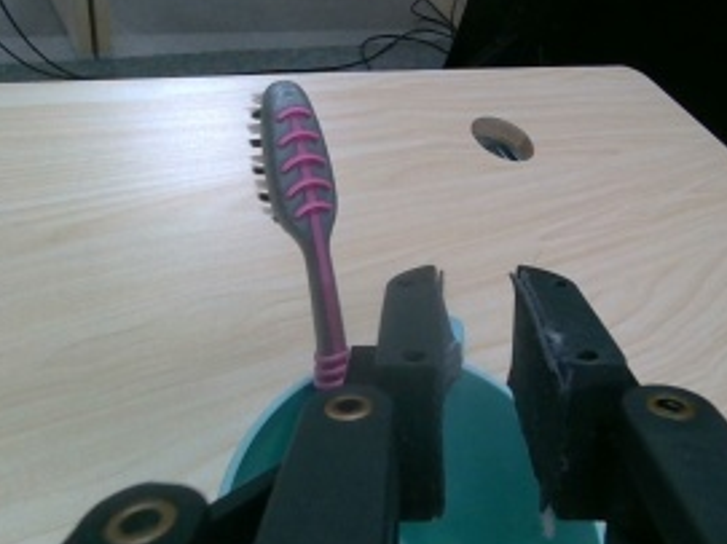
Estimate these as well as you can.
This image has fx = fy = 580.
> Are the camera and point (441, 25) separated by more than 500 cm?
no
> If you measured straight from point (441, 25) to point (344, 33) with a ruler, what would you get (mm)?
roughly 412 mm
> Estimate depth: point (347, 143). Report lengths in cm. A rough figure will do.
roughly 36 cm
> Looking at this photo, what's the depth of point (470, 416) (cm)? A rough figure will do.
roughly 15 cm
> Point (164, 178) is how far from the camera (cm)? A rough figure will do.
roughly 31 cm
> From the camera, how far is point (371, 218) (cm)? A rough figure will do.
roughly 33 cm
